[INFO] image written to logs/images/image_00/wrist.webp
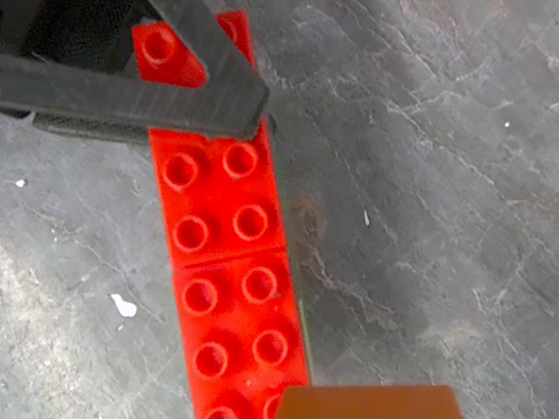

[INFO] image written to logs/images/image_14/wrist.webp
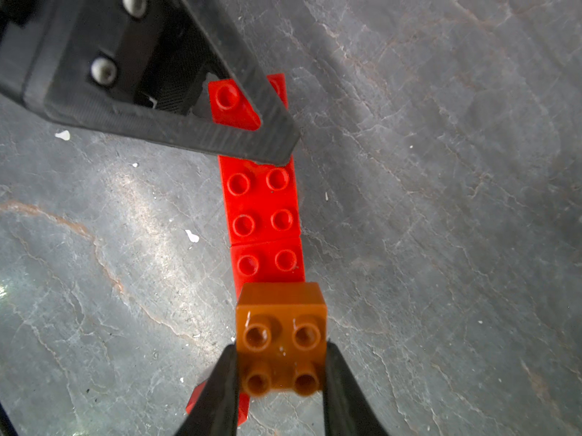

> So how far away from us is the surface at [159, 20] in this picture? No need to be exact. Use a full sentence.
The photo places the surface at [159, 20] at a depth of 80 mm.
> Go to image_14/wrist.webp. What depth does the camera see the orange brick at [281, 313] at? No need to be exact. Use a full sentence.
Along the camera's viewing axis, the orange brick at [281, 313] is 84 mm out.
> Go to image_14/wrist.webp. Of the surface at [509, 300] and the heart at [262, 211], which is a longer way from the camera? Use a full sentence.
Of the two, the surface at [509, 300] and the heart at [262, 211], the farther is the surface at [509, 300].
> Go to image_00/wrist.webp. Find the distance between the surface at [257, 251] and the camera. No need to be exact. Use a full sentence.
The surface at [257, 251] appears at a camera distance of 152 mm.
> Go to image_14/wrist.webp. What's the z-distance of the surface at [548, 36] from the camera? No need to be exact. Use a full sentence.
As far as I can tell, the surface at [548, 36] is 189 mm from the camera.
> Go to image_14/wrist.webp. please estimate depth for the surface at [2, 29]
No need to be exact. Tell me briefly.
The surface at [2, 29] sits 64 mm from the camera.
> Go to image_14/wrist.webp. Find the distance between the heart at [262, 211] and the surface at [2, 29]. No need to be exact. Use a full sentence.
The heart at [262, 211] and the surface at [2, 29] are 90 mm apart.
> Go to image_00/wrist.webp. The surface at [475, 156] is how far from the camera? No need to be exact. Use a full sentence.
From where the picture was taken, the surface at [475, 156] is about 227 mm away.
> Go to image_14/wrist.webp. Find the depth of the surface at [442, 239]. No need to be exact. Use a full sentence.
The surface at [442, 239] has a depth from the camera of 191 mm.
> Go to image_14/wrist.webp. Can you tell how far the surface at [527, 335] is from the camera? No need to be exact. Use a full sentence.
Along the camera's viewing axis, the surface at [527, 335] is 198 mm out.
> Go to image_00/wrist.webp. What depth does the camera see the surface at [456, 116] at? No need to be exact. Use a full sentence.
The surface at [456, 116] lies at roughly 231 mm from the camera.
